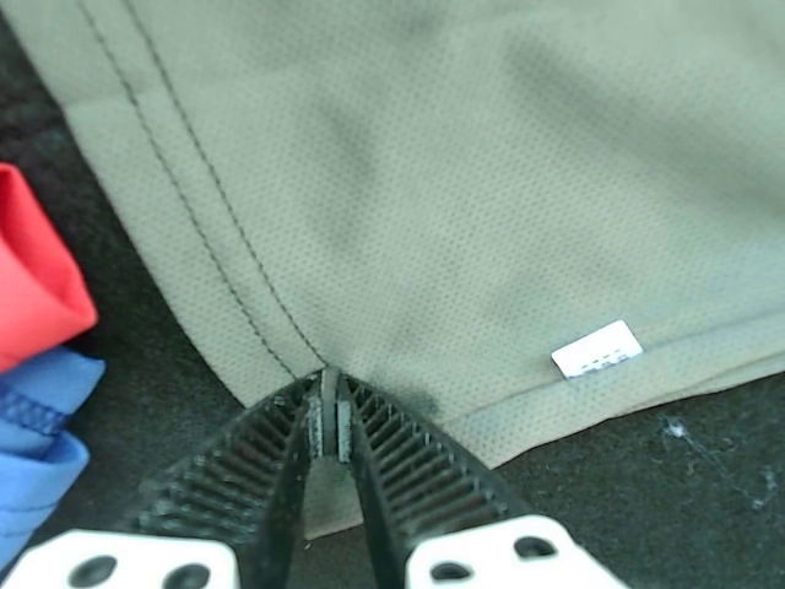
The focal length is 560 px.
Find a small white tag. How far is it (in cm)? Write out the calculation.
Position in the image: (611, 344)
Edges: (560, 368), (633, 335)
Apparent span = √((633 - 560)² + (368 - 335)²) = 80 px
True span ≈ 2.1 cm
Distance from the camera = focal length · true span / apparent span = 560 · 2.1 / 80 = 14.7 cm
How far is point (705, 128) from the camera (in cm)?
11.8
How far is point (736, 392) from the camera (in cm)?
13.8
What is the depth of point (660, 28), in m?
0.118
